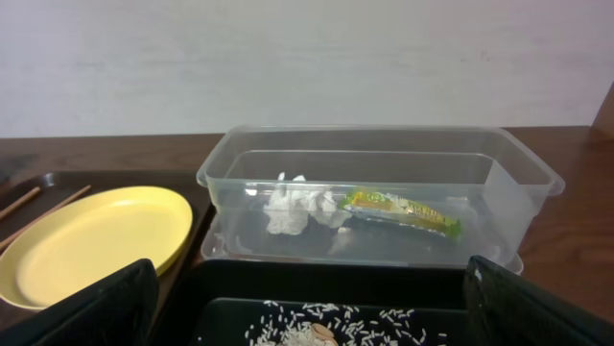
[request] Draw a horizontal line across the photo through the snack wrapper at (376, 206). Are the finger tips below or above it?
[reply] Below.
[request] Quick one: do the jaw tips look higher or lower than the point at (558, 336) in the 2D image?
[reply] Higher.
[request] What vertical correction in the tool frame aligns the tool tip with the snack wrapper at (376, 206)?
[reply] Down 7 centimeters.
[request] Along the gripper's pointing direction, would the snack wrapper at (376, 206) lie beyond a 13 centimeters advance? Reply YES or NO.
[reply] YES.
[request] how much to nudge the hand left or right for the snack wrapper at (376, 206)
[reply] Right 6 centimeters.
